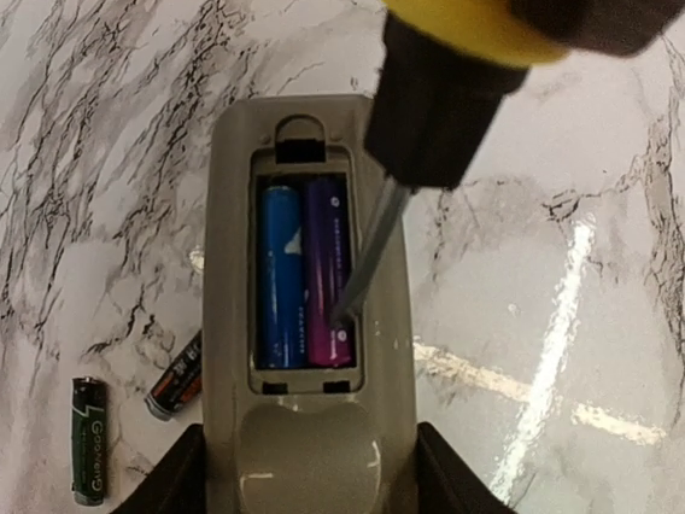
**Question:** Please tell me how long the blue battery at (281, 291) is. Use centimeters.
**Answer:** 4.3

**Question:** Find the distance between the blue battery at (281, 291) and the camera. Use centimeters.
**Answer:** 9.0

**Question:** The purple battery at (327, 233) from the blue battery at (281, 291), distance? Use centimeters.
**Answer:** 1.7

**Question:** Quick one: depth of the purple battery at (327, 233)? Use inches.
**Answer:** 3.7

